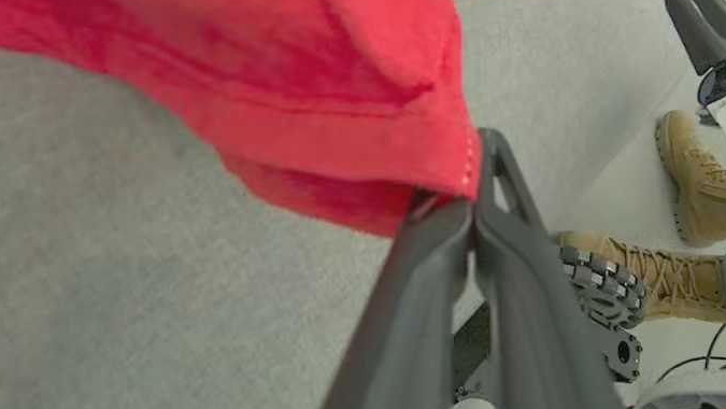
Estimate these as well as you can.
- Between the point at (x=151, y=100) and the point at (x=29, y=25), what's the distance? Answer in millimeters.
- Around 45 mm.
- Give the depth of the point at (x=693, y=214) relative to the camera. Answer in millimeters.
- Around 930 mm.
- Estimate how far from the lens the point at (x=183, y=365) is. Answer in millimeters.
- Around 217 mm.
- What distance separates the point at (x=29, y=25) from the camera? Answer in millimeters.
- Around 189 mm.
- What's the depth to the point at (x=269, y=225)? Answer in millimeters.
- Around 233 mm.
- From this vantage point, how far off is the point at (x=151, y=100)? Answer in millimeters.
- Around 210 mm.
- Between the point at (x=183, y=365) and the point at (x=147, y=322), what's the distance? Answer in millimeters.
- Around 21 mm.
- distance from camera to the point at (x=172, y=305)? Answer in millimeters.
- Around 214 mm.
